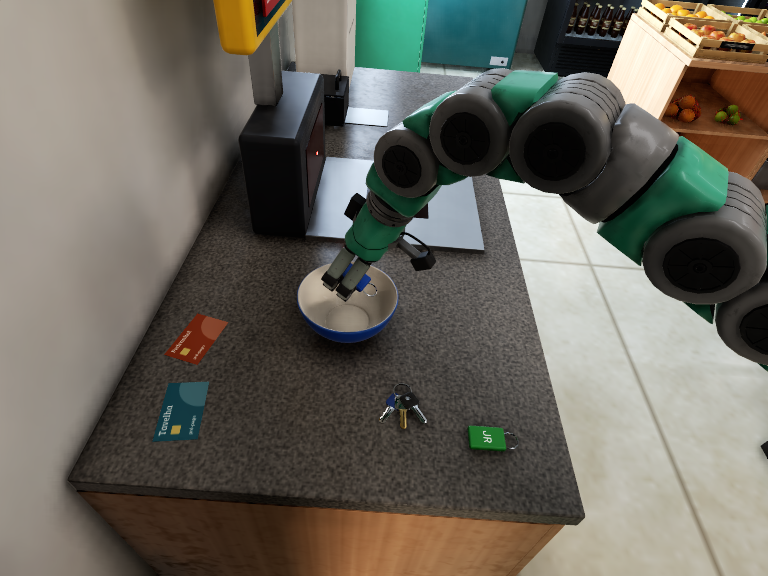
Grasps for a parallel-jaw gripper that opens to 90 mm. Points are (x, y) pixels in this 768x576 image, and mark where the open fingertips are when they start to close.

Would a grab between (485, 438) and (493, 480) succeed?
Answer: No

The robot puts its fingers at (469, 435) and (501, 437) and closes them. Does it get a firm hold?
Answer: No

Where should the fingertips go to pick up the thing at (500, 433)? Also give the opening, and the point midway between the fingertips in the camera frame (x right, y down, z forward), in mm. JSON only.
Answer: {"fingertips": [[485, 422], [488, 459]], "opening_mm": 52, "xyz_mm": [134, 199, 603]}

